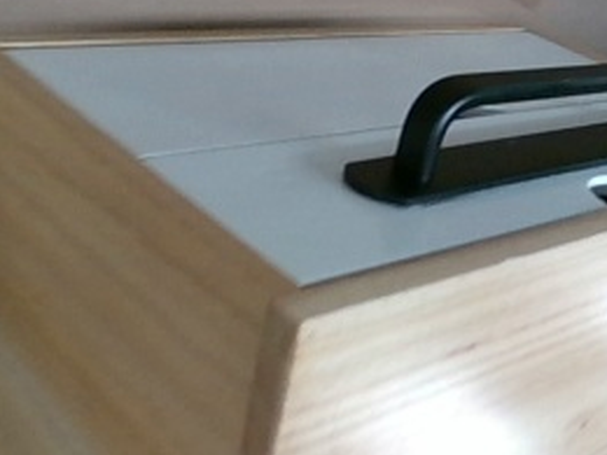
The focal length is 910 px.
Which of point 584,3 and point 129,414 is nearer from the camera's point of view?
point 129,414

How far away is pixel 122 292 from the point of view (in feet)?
0.910

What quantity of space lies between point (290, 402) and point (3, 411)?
0.188 metres

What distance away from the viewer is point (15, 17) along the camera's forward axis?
35.6 cm

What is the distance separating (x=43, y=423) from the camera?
0.337 m

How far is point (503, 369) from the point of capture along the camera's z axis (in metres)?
0.289

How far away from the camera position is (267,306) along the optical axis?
0.224 m

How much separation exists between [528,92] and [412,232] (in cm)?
8.4

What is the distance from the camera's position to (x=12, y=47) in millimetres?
350

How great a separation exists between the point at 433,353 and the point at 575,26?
0.413m

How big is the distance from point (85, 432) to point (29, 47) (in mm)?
148

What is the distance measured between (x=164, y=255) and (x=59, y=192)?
6.4cm

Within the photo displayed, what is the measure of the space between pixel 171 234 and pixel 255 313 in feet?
0.131

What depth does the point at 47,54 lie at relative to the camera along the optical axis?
34.5 cm

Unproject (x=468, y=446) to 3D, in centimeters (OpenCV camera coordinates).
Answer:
(5.6, 7.4, 29.9)

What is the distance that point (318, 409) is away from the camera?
0.233 m

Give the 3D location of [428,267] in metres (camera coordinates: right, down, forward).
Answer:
(0.034, 0.011, 0.248)

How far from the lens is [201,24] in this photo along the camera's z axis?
1.353ft

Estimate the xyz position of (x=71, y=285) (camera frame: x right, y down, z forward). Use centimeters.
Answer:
(-7.7, 2.0, 30.4)
